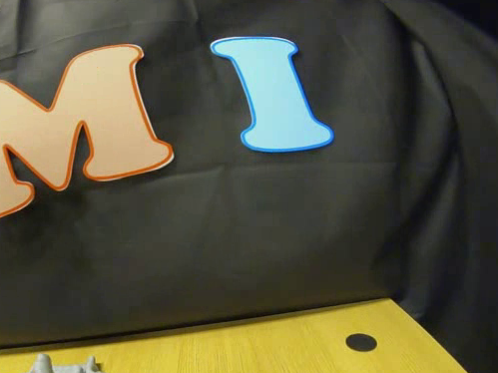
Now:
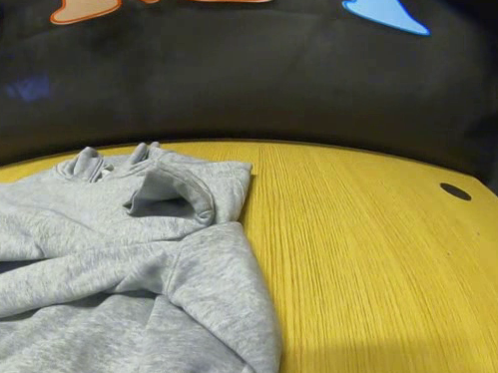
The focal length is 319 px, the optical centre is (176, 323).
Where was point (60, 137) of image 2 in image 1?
[16, 337]
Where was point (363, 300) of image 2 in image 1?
out of view
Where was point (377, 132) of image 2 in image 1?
[289, 294]
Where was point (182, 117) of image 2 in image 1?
[112, 318]
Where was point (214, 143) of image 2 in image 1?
[143, 342]
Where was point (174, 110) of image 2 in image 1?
[104, 312]
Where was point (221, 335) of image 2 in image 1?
out of view
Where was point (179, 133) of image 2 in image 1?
[113, 332]
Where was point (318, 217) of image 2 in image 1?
out of view
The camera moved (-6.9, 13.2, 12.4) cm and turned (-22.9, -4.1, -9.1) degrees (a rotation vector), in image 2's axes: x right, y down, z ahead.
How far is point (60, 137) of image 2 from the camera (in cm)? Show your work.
Match in image 1: (16, 337)
Lens distortion: too large to triangulate
Estimated depth ≈ 49.0 cm
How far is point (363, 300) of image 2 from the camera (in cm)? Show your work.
Match in image 1: out of view, so can't triangulate
Estimated depth ≈ 19.0 cm
